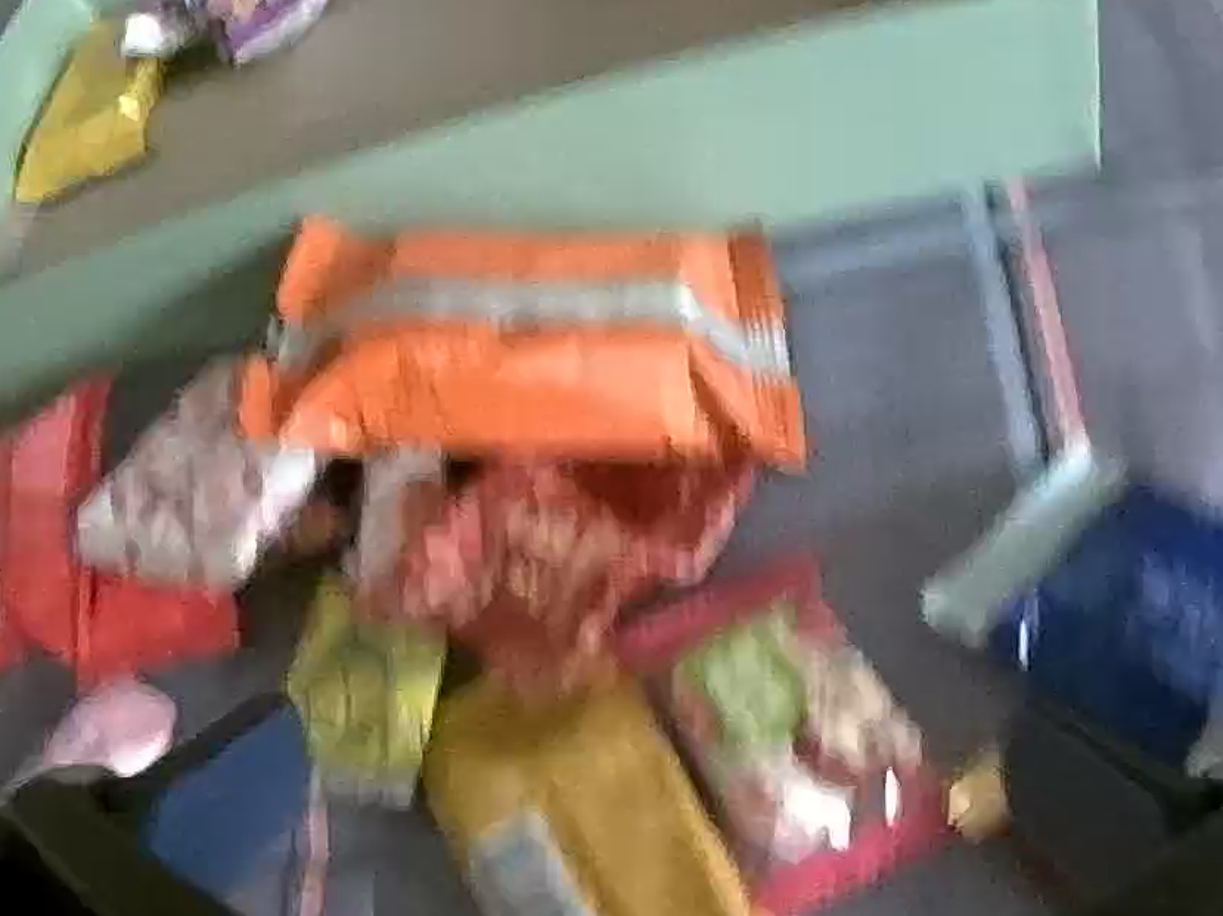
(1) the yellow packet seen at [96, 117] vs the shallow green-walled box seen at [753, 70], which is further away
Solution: The yellow packet.
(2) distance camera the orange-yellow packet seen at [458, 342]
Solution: 0.216 metres.
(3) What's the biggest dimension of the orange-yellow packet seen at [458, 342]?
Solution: 0.111 metres.
